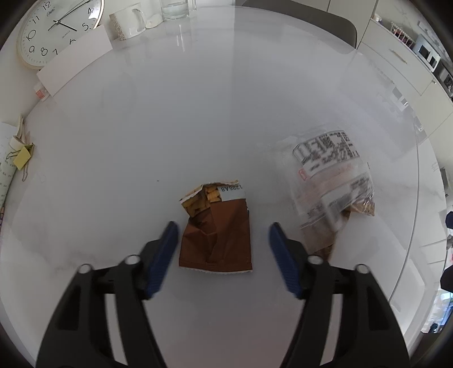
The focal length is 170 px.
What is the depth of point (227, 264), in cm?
11.1
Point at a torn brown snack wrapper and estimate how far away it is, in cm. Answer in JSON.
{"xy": [216, 237], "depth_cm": 10.7}
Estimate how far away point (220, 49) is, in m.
0.225
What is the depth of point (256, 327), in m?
0.100
